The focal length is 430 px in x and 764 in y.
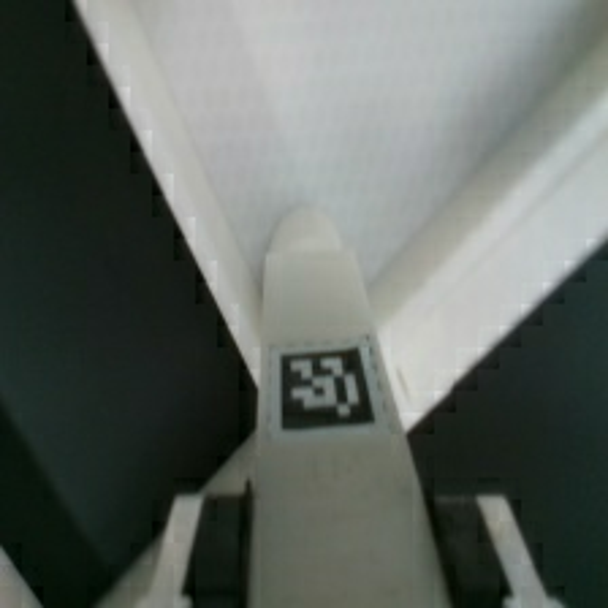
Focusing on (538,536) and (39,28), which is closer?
(39,28)

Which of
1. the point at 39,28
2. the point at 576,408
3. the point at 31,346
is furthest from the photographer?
the point at 576,408

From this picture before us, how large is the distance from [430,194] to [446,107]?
0.020m

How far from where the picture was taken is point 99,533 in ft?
0.689

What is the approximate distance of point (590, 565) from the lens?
231 millimetres

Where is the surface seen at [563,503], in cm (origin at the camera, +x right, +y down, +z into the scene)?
(13.1, 5.9, 22.1)

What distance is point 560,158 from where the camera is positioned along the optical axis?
0.154m

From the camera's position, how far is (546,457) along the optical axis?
0.214 metres

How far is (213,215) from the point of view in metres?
0.163

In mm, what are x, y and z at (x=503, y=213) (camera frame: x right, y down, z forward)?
(71, -18, 156)

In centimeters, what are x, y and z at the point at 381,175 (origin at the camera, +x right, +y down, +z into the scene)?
(3.0, -2.9, 17.6)

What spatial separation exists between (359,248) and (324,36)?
5.0 centimetres

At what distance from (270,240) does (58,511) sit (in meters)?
0.128

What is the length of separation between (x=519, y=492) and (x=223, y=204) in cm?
16.6

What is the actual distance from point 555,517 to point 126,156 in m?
0.227

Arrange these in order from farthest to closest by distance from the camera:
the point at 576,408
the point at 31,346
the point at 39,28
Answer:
the point at 576,408 > the point at 31,346 > the point at 39,28

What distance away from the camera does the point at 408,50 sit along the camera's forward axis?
16.6 centimetres

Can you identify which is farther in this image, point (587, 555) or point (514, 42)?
point (587, 555)

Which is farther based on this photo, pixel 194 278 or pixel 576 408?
pixel 576 408

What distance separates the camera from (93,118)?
0.549 ft

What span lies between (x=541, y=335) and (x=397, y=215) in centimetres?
7.8

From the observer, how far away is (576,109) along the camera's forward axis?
15.7cm

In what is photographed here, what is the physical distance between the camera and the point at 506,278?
16.0 centimetres
